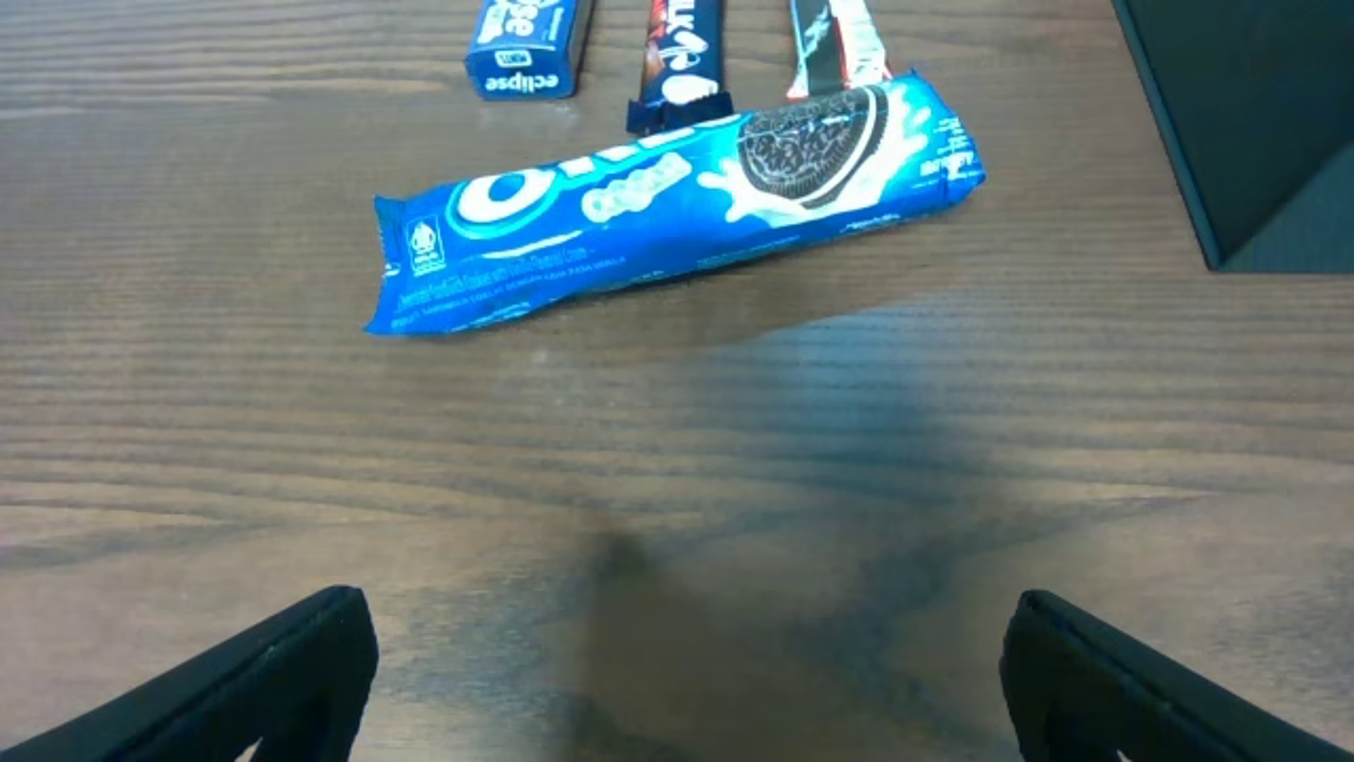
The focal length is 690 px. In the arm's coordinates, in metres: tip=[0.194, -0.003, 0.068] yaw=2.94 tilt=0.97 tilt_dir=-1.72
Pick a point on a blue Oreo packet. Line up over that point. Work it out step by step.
Blue Oreo packet: pixel (730, 189)
Spot straight below the gripper: (697, 686)
Offset right in the image ≈ 0.010 m
Offset up in the image ≈ 0.124 m
Image right, in the arm's axes = (cos(yaw), sin(yaw)) = (cos(2.94), sin(2.94)) = (-0.980, 0.200)
Image up, in the arm's axes = (-sin(yaw), cos(yaw)) = (-0.200, -0.980)
Move = offset right × image right + offset up × image up = 0.010 × (-0.980, 0.200) + 0.124 × (-0.200, -0.980) = (-0.035, -0.120) m
Goal = tip + move = (0.194, -0.003) + (-0.035, -0.120) = (0.159, -0.123) m
Length of the move = √((-0.035)² + (-0.120)²) = 0.125 m
Lined up before moving (within 0.02 m)? 0.125 ≥ 0.02, so no
